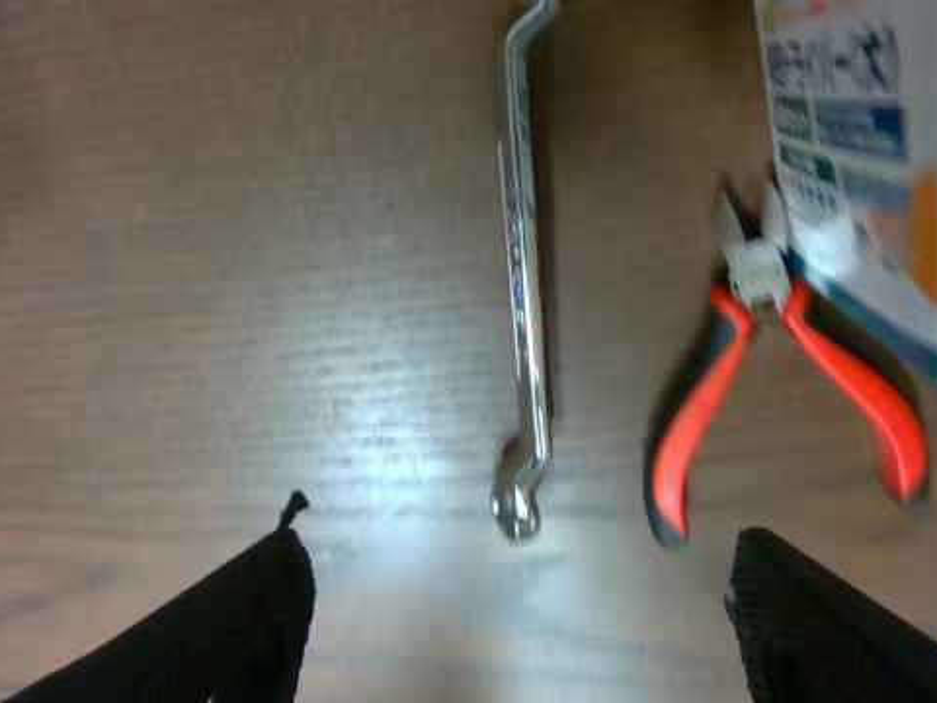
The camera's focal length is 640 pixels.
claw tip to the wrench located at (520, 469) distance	0.10 metres.
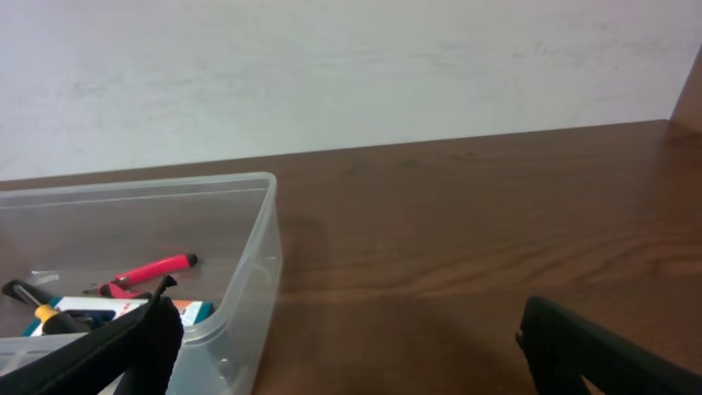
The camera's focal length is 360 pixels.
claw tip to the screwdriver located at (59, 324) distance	0.27 metres.
